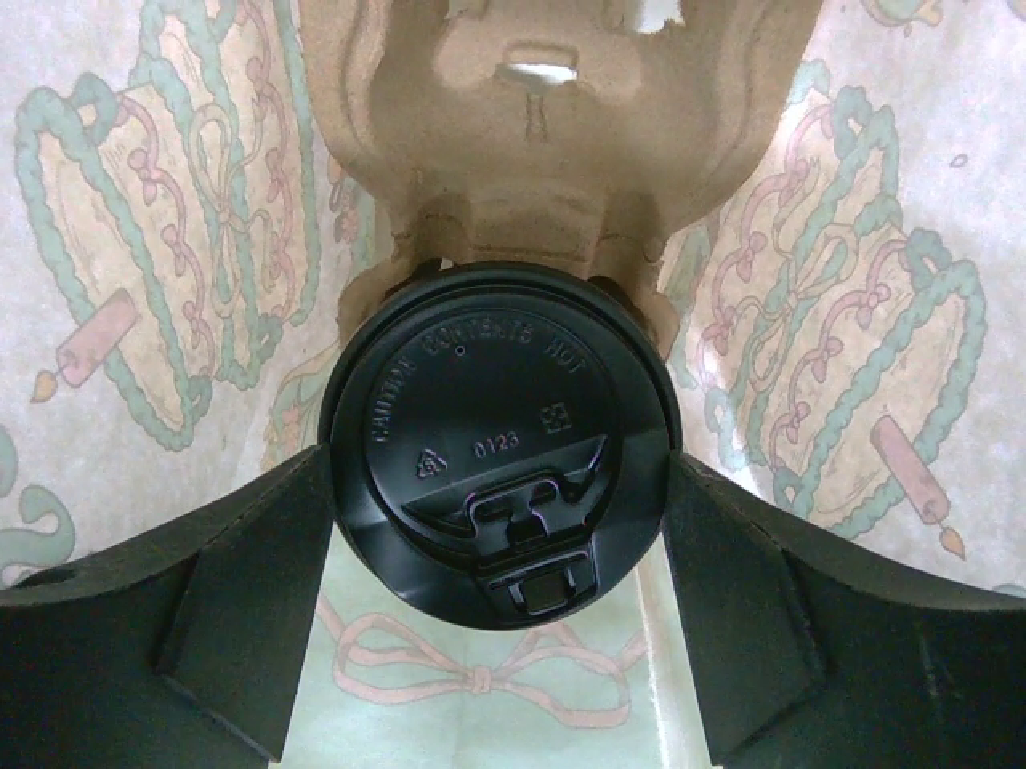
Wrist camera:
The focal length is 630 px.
What's the minimum gripper opening that fits around the black lid?

around 7.5 cm

Give the depth of the black lid relative to the camera.

around 13.7 cm

